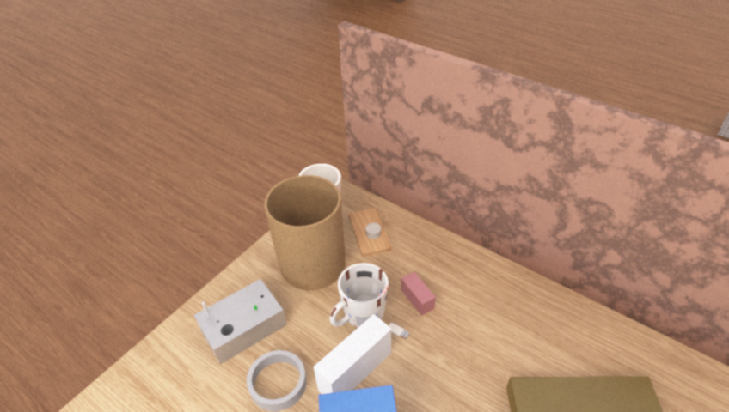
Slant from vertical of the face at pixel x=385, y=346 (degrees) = 0
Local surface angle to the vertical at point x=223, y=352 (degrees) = 0
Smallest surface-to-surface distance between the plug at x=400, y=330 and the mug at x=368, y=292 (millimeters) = 18
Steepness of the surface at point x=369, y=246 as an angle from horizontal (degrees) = 0
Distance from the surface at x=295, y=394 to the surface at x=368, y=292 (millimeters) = 226
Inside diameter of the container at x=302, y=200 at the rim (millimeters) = 121
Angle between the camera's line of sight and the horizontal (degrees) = 45
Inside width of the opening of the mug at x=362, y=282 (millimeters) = 76
